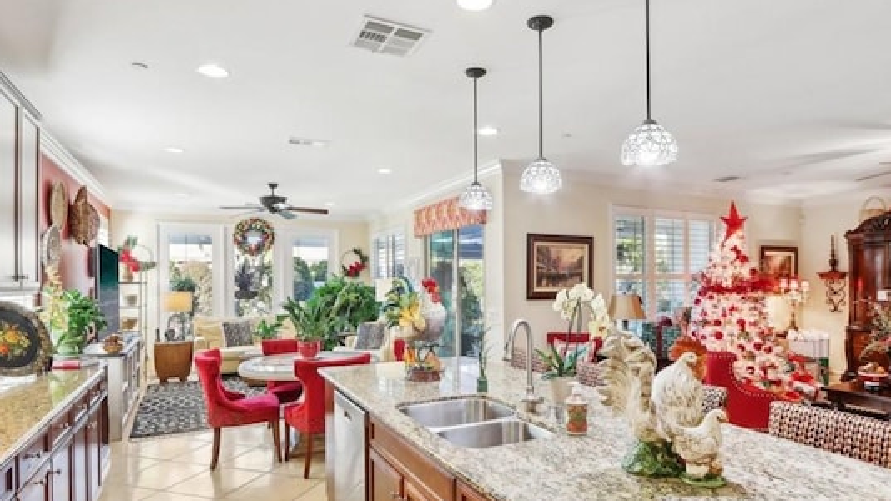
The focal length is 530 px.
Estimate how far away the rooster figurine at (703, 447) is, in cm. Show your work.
Opposite edges: (714, 408), (714, 487)
True size ≈ 21.1 cm
Size in pixels = 487 − 408 = 79 px
Depth = focal length × true size ÷ size in pixels = 530 × 21.1 ÷ 79 = 141.6 cm
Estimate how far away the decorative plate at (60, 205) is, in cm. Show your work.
Opposite edges: (58, 182), (58, 227)
True size ≈ 39.2 cm
Size in pixels = 227 − 182 = 45 px
Depth = focal length × true size ÷ size in pixels = 530 × 39.2 ÷ 45 = 461.7 cm
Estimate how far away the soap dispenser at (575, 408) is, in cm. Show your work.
Opposite edges: (576, 383), (575, 435)
True size ≈ 18.4 cm
Size in pixels = √((576 − 575)² + (435 − 383)²) = 52 px
Depth = focal length × true size ÷ size in pixels = 530 × 18.4 ÷ 52 = 187.5 cm
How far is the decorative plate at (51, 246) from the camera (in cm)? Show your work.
Opposite edges: (51, 225), (51, 267)
True size ≈ 34.8 cm
Size in pixels = 267 − 225 = 42 px
Depth = focal length × true size ÷ size in pixels = 530 × 34.8 ÷ 42 = 439.1 cm
